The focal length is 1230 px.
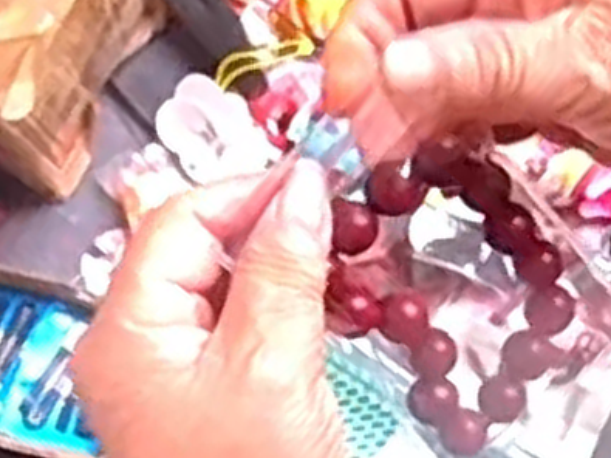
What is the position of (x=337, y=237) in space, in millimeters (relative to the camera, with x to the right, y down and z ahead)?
(9, 2, 320)

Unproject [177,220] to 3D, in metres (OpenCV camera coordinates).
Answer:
(-0.031, -0.002, 0.308)

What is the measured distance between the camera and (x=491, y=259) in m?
0.80

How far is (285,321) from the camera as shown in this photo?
291 mm

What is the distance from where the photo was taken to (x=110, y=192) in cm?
88.8

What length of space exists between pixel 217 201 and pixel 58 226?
0.61 meters

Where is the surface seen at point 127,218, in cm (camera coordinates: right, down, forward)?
(-11.9, -0.5, 85.9)

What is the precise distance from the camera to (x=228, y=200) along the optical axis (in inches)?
12.37

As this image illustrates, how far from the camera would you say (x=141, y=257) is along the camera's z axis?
302 millimetres

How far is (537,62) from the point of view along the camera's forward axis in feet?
0.95

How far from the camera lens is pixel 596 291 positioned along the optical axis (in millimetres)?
802

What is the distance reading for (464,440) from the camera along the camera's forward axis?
0.35m

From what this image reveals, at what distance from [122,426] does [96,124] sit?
0.64 m

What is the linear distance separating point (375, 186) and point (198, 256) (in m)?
0.05

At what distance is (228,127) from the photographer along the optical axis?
866 mm

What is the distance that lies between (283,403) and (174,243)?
0.05 m
